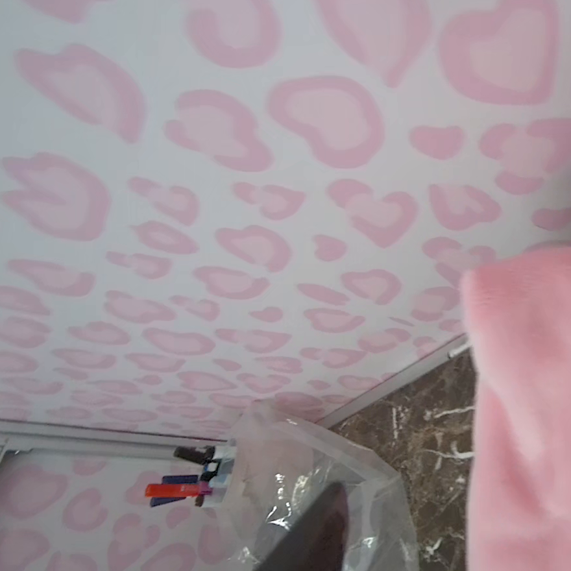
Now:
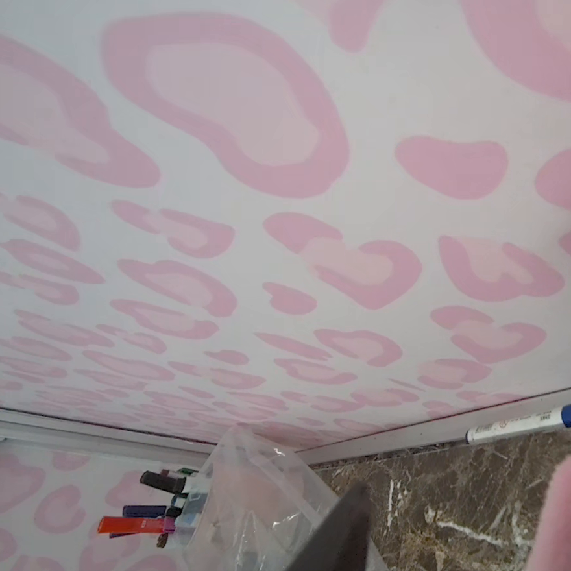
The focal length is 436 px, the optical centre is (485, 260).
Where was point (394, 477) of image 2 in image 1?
[395, 404]
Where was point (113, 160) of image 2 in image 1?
[248, 154]
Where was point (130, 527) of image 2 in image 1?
[171, 491]
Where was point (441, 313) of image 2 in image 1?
[429, 245]
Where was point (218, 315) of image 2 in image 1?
[273, 270]
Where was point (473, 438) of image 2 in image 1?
[454, 354]
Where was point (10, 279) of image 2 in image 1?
[123, 259]
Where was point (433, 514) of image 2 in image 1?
[430, 413]
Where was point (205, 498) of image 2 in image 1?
[233, 461]
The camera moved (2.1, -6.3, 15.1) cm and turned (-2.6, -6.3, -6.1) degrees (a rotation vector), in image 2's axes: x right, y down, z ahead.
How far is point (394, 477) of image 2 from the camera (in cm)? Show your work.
In image 1: (395, 404)
Lens distortion: small, but non-square pixels can throw off triangulation
Depth by eye: about 43.9 cm
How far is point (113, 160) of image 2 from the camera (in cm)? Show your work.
In image 1: (248, 154)
Lens distortion: small, but non-square pixels can throw off triangulation
Depth by eye: about 17.0 cm
